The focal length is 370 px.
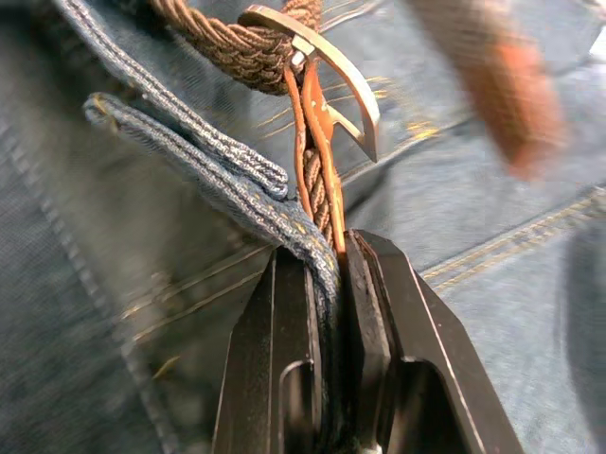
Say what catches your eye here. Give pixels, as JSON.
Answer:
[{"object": "buckle", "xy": [331, 77]}]

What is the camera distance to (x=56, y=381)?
118 millimetres

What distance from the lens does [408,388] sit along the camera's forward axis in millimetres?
60

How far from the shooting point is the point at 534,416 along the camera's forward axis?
160 millimetres

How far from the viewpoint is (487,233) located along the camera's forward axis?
7.01 inches

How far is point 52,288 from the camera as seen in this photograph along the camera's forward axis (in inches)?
4.92

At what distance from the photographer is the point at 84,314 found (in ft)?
0.408

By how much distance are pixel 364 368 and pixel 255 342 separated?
18 millimetres

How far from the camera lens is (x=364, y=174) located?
0.545 ft

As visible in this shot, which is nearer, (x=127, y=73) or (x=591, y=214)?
(x=127, y=73)

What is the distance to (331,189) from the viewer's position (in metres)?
0.089

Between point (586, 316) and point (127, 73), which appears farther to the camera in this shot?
point (586, 316)

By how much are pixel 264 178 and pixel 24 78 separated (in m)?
0.114

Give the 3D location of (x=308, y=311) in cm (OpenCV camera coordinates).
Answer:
(0.1, 1.5, 6.5)

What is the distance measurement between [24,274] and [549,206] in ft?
0.757

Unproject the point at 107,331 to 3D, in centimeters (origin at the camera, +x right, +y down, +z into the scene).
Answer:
(-6.6, 3.6, 12.4)

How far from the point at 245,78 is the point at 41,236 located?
9.0 centimetres

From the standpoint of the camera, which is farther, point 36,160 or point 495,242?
point 495,242
